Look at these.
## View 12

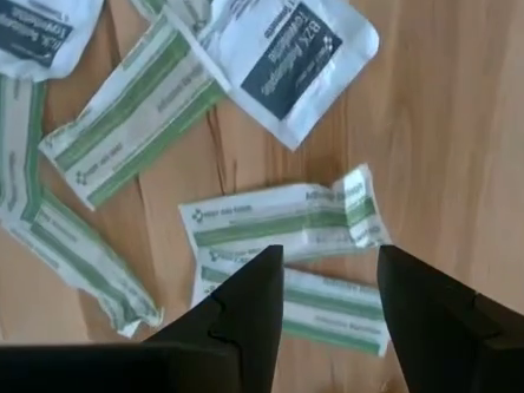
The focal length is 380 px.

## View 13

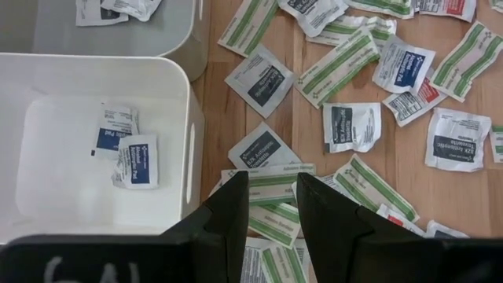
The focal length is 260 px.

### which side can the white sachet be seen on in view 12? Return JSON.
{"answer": "left"}

